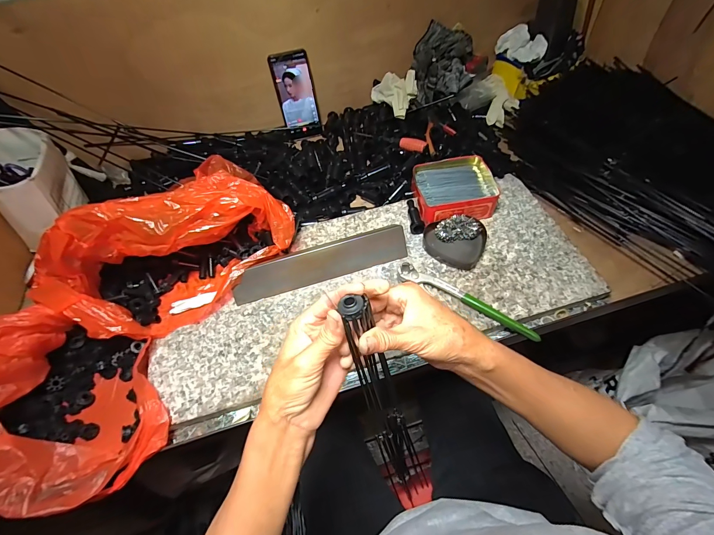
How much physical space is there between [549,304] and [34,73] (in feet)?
2.869

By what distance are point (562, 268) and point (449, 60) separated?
47.7 cm

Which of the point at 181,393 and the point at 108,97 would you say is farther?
the point at 108,97

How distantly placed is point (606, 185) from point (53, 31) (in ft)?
3.037

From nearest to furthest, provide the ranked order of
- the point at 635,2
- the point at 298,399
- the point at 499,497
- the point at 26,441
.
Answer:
the point at 298,399, the point at 26,441, the point at 499,497, the point at 635,2

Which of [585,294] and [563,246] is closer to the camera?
[585,294]

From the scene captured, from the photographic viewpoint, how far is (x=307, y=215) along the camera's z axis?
571mm

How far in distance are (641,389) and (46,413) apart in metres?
1.034

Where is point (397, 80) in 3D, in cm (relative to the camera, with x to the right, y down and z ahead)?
(8.3, -38.0, 66.8)

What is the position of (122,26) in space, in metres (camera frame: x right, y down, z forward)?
(-0.391, -0.401, 0.546)

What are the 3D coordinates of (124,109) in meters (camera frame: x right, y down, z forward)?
(-0.424, -0.288, 0.597)

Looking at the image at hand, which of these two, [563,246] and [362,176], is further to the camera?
[362,176]

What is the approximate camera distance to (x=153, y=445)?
1.264 feet

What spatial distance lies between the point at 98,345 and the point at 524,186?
0.713 meters

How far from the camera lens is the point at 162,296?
0.500 m

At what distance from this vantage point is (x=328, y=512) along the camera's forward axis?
508 mm

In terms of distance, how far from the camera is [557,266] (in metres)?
0.482

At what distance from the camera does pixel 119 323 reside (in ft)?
1.401

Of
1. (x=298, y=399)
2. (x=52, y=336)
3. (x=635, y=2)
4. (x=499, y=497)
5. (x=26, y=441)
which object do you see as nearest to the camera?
(x=298, y=399)

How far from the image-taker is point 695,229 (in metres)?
0.481

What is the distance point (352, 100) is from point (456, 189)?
0.362m

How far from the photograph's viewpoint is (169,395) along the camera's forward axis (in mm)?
422

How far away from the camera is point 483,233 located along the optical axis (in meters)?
0.507
